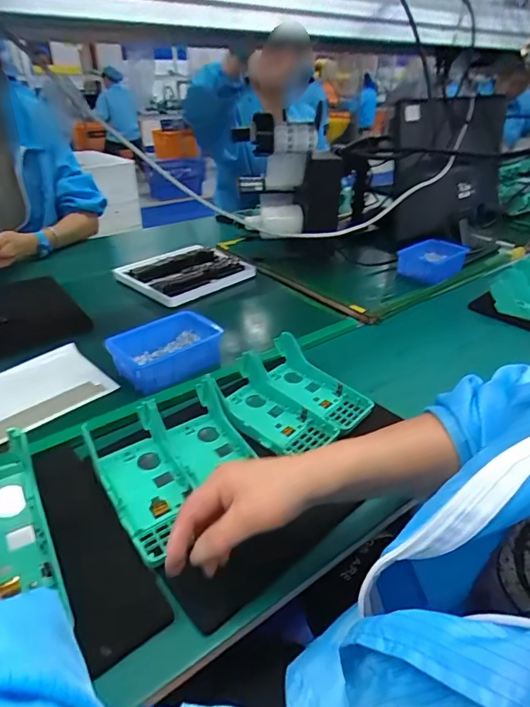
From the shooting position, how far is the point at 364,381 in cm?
68.0

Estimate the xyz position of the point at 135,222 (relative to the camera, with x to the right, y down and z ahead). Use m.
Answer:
(-0.693, -0.702, 2.339)

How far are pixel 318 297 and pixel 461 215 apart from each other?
46.8cm

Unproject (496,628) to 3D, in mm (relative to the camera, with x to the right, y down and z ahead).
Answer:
(85, 101, 161)

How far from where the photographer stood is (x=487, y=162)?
3.346 feet

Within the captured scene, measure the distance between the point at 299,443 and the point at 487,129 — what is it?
3.053 feet

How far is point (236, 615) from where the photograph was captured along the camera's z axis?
0.372 m

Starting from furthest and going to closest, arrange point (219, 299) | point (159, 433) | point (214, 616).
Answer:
point (219, 299), point (159, 433), point (214, 616)

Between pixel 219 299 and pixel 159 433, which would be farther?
pixel 219 299

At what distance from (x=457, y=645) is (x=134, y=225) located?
2.506 meters

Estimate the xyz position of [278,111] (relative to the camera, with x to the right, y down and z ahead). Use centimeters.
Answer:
(4.5, -83.0, 150.1)

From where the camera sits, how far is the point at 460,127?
0.959 m

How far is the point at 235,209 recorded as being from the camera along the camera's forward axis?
53.16 inches

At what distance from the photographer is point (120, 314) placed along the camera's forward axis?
2.565ft

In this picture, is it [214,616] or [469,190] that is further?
[469,190]

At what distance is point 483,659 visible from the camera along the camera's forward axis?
0.153m

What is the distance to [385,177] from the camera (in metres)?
1.136

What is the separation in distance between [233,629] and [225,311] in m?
0.586

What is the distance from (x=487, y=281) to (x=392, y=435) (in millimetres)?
704

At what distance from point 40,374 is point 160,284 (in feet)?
0.962

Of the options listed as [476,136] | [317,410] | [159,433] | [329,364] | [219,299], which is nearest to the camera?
[159,433]

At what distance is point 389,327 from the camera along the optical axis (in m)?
0.777

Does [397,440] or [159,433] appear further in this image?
[159,433]
